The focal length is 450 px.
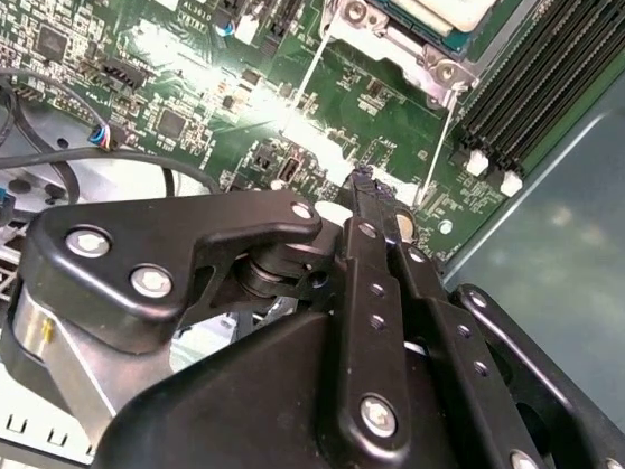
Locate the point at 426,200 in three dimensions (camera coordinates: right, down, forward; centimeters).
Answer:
(5.9, -1.7, 22.8)

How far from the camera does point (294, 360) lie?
0.074m

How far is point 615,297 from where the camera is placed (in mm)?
146

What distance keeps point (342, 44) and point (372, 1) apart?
0.021 metres

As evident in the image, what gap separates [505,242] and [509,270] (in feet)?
0.058

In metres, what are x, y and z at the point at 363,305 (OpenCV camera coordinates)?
(0.010, 0.013, 0.085)

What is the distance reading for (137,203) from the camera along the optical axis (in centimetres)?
9.0

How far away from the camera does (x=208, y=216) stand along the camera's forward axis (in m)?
0.095

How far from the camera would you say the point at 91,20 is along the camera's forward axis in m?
0.190

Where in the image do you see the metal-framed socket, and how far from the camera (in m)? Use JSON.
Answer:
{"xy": [420, 52], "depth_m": 0.184}

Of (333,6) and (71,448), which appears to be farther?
(71,448)

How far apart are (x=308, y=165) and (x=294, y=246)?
0.114 metres

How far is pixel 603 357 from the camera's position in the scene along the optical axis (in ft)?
0.460

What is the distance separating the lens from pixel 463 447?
0.071 meters

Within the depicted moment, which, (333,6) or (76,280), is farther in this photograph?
(333,6)

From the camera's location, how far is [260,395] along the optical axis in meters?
0.065

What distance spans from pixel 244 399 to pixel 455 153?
16.1 centimetres
